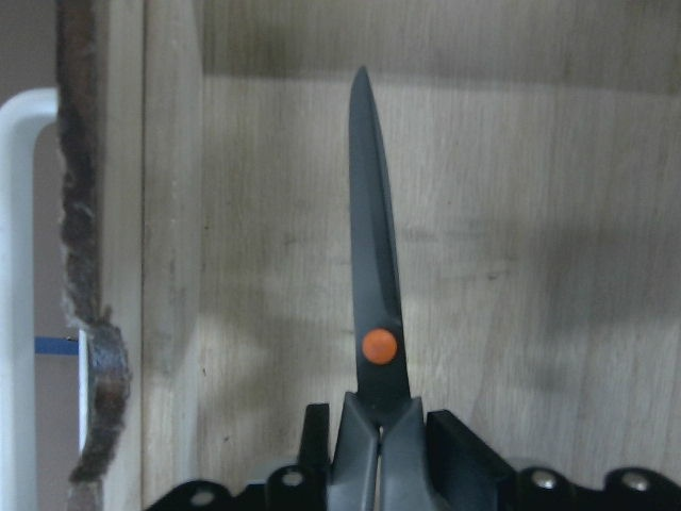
Please report the distance between the lens and point (154, 280). In inches, please. Answer: 6.0
Out of the pale plywood floor seen at (511, 213) and the blades seen at (372, 277), which one is the farther away? Answer: pale plywood floor
Depth reading at point (333, 250)? In inches, please. Answer: 7.7
What distance is there between the pale plywood floor seen at (511, 213) and the blades seen at (372, 277)? In inches, please. Answer: 3.3
Taking 10 inches as the threshold, is point (514, 319) beyond it from the camera? (yes/no) Answer: no
Estimate the camera's range to point (48, 17). In inches, please. Answer: 10.8
I want to know how far point (507, 84) is from the camera. In inches, please. Answer: 7.6
is point (10, 324) nearer to camera compared to point (555, 230)
(yes/no) Answer: yes
